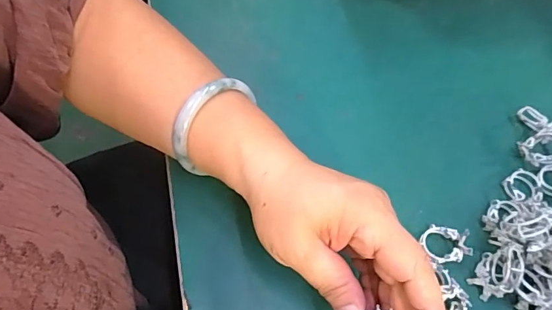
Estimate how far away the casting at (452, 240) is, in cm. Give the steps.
Opposite edges: (418, 240), (466, 240)
Real size ~ 3.3 cm
Size in pixels = 466 - 418 = 48 px
Focal length ~ 420 px
Distance from the camera = focal length * real size / size in pixels = 420 * 3.3 / 48 = 28.9 cm
